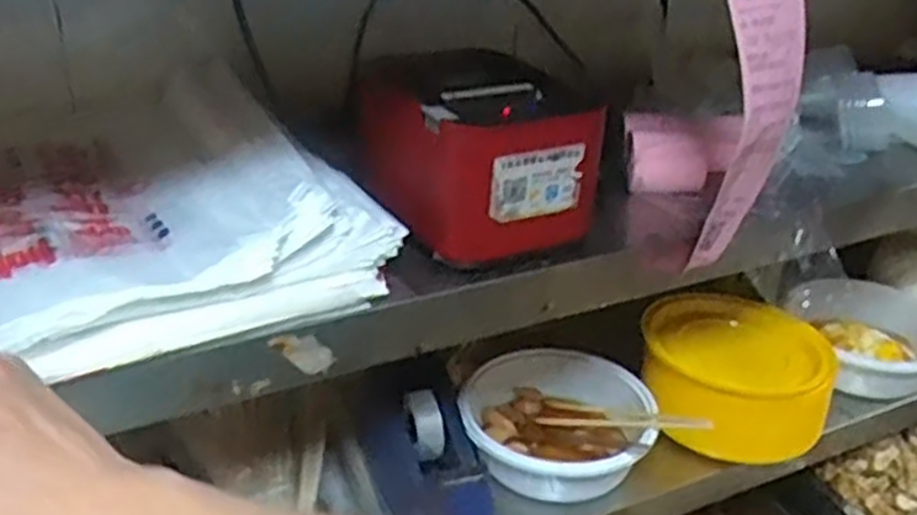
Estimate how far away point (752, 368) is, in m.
0.780
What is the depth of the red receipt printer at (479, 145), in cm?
58.4
